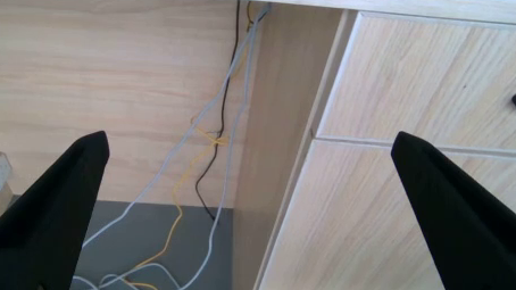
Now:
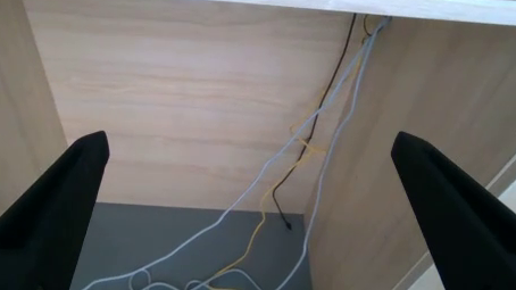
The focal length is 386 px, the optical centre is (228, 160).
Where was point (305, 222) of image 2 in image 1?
[232, 216]
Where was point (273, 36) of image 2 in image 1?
[163, 25]
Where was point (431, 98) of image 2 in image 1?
[278, 85]
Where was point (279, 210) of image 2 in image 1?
[202, 204]
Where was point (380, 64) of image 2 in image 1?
[263, 53]
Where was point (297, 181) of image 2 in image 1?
[219, 175]
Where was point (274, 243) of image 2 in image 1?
[198, 238]
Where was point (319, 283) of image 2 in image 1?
[233, 278]
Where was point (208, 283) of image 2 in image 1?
[124, 277]
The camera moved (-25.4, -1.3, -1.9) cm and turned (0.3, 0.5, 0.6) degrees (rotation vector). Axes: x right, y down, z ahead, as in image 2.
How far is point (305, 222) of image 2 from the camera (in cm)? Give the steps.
Same point in image 1: (232, 216)
Lens distortion: small
Corrected for the turn = (232, 216) rotated by (-0.3, -0.5, -0.6) degrees = (229, 218)
Parallax in x = 229 − 305 = -76 px
Pixels from centre = 229 − 228 = 1 px
Depth = (focal length × move right − pixels from centre × move ahead) ÷ parallax = (386 × (-25.4) − 1 × (-1.9)) ÷ (-76) = (-9804.4 − (-1.9)) ÷ (-76) = -9802.5 ÷ (-76) = 129.0 cm
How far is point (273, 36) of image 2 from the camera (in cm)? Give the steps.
Same point in image 1: (163, 25)
Lens distortion: small
Corrected for the turn = (163, 25) rotated by (-0.3, -0.5, -0.6) degrees = (158, 28)
Parallax in x = 158 − 273 = -115 px
Pixels from centre = 158 − 228 = -70 px
Depth = (focal length × move right − pixels from centre × move ahead) ÷ parallax = (386 × (-25.4) − (-70) × (-1.9)) ÷ (-115) = (-9804.4 − 133) ÷ (-115) = -9937.4 ÷ (-115) = 86.4 cm
